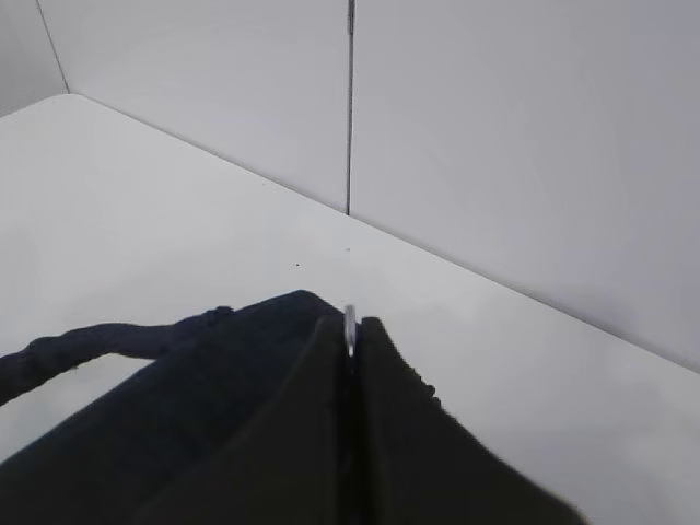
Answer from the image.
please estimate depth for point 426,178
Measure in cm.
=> 45.0cm
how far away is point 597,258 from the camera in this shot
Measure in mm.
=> 404mm
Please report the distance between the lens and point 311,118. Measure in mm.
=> 479mm
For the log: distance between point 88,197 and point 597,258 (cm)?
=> 46.6cm
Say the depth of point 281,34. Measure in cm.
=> 44.1cm
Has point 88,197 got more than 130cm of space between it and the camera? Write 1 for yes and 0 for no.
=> 0
